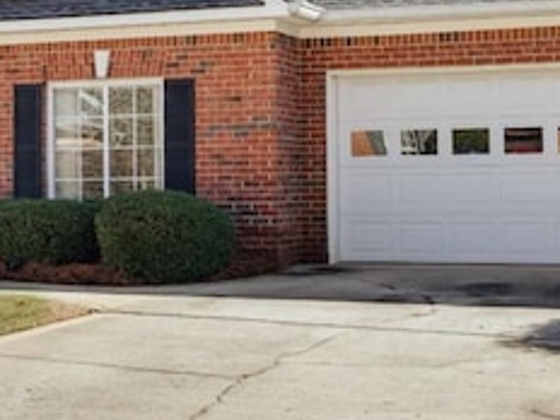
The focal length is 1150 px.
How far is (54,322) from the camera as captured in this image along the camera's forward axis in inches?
365

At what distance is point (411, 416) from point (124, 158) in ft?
27.2

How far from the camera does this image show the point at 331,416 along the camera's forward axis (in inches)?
239

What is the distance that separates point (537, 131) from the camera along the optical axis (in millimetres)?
12583

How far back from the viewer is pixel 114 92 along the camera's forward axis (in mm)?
13714

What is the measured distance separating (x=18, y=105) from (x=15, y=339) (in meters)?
5.90

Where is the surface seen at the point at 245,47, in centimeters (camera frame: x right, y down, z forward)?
(-39, -183, 1280)

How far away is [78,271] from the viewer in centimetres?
1213

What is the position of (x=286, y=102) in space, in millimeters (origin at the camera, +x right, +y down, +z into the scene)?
(70, -1212, 12912)

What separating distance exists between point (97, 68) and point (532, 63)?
197 inches

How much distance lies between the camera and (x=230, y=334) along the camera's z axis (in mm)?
8484

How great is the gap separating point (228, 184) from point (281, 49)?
64.1 inches

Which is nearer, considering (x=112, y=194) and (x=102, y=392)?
(x=102, y=392)

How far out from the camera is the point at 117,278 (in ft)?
39.0

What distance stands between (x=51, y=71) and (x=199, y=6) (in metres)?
2.17

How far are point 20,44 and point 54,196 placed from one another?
187 centimetres

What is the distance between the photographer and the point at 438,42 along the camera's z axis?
12754mm

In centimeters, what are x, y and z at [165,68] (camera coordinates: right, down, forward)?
(-132, -163, 1322)

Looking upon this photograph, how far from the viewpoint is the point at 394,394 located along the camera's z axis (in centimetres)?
649
